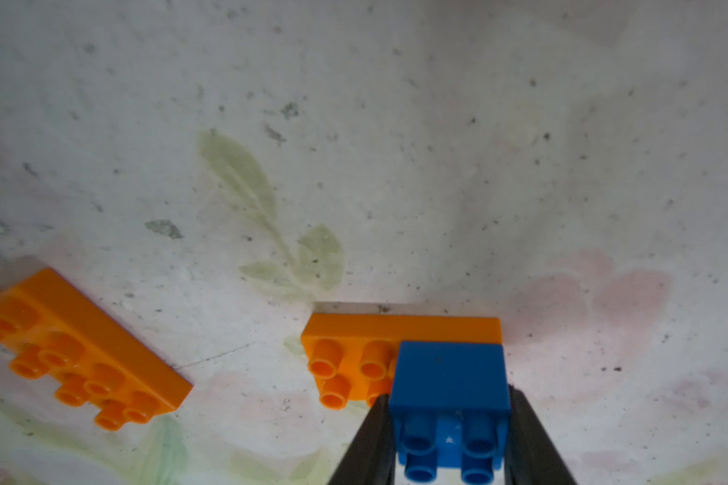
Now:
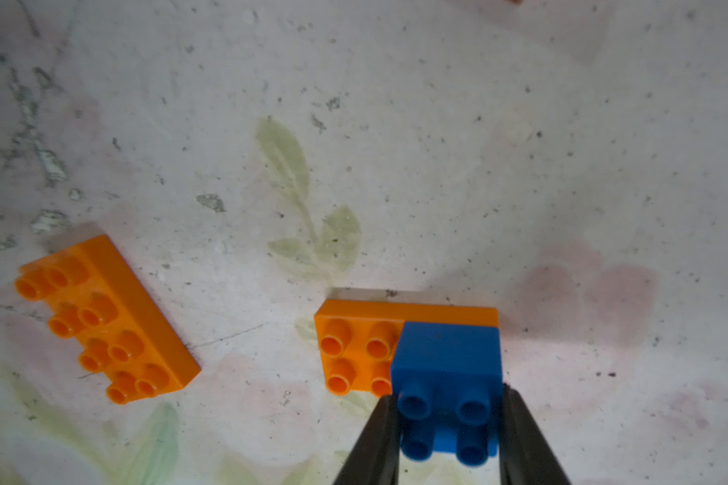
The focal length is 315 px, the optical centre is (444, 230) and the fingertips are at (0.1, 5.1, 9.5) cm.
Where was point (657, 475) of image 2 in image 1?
[655, 445]
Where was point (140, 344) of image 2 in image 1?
[119, 376]
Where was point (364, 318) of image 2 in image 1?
[355, 337]
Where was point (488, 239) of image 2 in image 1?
[488, 251]
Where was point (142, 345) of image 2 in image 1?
[122, 376]
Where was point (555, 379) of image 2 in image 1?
[559, 375]
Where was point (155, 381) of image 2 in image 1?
[143, 409]
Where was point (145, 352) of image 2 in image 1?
[126, 382]
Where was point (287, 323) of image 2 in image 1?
[275, 341]
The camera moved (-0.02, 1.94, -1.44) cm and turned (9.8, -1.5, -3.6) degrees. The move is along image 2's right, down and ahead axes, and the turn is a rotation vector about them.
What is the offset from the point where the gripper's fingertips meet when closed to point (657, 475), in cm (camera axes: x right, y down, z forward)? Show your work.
Same point in image 1: (655, 445)
Lens distortion: small
Corrected for the turn = (655, 445) rotated by (-9.8, 1.5, 3.6) degrees = (683, 558)
Disparity in y = 558 − 475 = 83 px
Pixels from centre = 558 − 230 = 328 px
Depth = (focal length × move down − pixels from centre × move ahead) ÷ disparity = (315 × 1.94 − 328 × (-1.44)) ÷ 83 = (611.1 − (-472.32)) ÷ 83 = 1083.42 ÷ 83 = 13.1 cm
Right of the camera ≈ 8.9 cm
Down from the camera ≈ 9.6 cm
Offset = (right, down, depth) − fingertips = (8.9, 9.6, 13.1) − (0.1, 5.1, 9.5) = (8.8, 4.5, 3.6) cm
Between the fingers? no
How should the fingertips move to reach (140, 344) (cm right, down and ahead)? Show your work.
Same point in image 1: (119, 376)
Lens distortion: small
Corrected for the turn = (119, 376) rotated by (-9.8, 1.5, 3.6) degrees = (96, 419)
Disparity in y = 419 − 344 = 75 px
Pixels from centre = 419 − 230 = 189 px
Depth = (focal length × move down − pixels from centre × move ahead) ÷ disparity = (315 × 1.94 − 189 × (-1.44)) ÷ 75 = (611.1 − (-272.16)) ÷ 75 = 883.26 ÷ 75 = 11.8 cm
Right of the camera ≈ -11.4 cm
Down from the camera ≈ 4.0 cm
Offset = (right, down, depth) − fingertips = (-11.4, 4.0, 11.8) − (0.1, 5.1, 9.5) = (-11.5, -1.1, 2.3) cm
Between the fingers? no
